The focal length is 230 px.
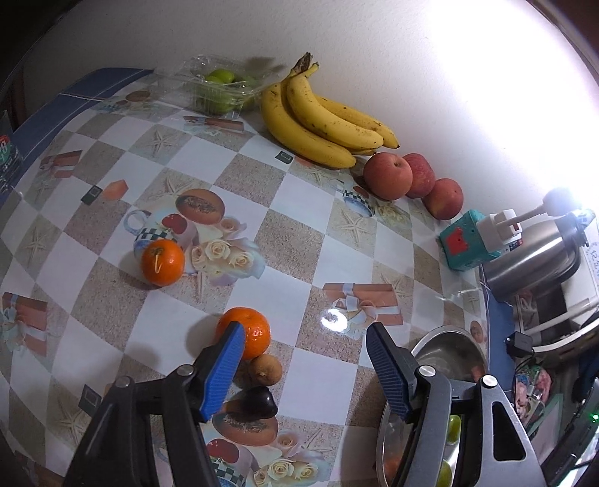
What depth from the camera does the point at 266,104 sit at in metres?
0.260

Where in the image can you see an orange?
(250, 336)

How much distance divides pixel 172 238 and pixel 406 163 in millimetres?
314

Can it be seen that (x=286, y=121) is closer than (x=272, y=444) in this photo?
No

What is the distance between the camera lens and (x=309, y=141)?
272 millimetres

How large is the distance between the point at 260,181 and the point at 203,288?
0.136m

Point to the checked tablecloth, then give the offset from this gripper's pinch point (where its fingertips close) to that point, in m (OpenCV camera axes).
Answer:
(300,232), offset (-0.003, -0.067, 0.106)

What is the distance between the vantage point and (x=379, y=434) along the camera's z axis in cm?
14.7

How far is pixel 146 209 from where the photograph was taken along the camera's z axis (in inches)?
7.18

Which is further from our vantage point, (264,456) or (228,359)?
(264,456)

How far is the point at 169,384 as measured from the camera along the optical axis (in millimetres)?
62

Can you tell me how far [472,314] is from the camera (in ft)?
1.020

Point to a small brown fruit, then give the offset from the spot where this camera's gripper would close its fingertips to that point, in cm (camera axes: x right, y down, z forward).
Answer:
[266, 370], offset (-2.6, 4.1, 2.0)

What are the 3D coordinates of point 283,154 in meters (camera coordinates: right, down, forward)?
(-0.026, -0.145, 0.281)

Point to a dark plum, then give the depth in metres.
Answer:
[260, 403], 0.142 metres

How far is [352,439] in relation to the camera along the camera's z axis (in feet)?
0.547

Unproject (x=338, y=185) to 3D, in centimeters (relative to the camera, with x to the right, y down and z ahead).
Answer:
(4.6, -10.5, 29.3)

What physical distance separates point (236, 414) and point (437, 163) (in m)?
0.501

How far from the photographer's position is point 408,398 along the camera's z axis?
0.064 meters

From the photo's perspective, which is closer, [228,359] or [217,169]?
[228,359]

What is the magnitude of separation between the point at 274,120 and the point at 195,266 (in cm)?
21.9
